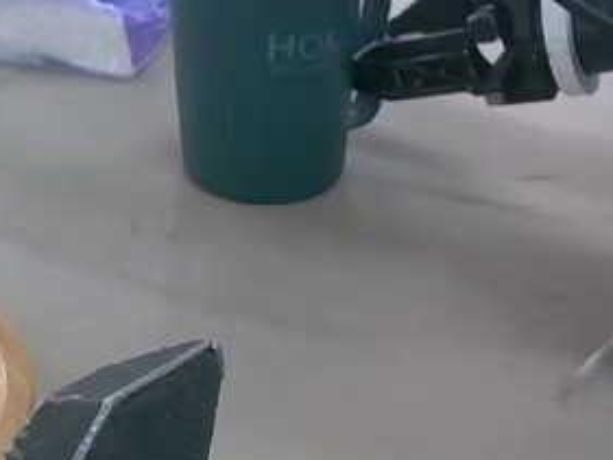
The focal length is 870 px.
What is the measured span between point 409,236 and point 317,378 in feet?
0.329

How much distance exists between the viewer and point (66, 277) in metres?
0.333

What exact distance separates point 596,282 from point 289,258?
0.125 meters

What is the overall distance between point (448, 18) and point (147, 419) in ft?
1.108

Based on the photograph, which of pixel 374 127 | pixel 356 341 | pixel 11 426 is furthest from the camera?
pixel 374 127

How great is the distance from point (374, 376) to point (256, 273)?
7.3 cm

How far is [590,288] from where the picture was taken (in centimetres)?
33.8

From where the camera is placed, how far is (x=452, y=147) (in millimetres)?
442

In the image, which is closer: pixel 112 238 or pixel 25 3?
pixel 112 238

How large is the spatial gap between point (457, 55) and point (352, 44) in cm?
4.6

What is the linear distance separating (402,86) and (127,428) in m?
0.341

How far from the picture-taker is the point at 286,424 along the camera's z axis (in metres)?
0.268

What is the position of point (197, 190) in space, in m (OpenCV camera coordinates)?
(-0.047, -0.017, 0.394)

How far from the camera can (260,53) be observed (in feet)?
1.150

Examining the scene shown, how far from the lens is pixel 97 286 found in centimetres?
33.0

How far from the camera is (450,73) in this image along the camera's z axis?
1.268 ft

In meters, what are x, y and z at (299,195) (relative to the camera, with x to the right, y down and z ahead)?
(-0.002, -0.015, 0.386)

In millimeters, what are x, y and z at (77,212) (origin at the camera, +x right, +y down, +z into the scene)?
(-92, -6, 374)

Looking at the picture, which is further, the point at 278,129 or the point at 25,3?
the point at 25,3

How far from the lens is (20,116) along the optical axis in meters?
0.454

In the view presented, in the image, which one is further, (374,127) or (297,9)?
(374,127)

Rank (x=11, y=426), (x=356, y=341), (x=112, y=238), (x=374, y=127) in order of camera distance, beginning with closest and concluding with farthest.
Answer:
(x=11, y=426), (x=356, y=341), (x=112, y=238), (x=374, y=127)

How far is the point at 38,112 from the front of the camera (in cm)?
46.0
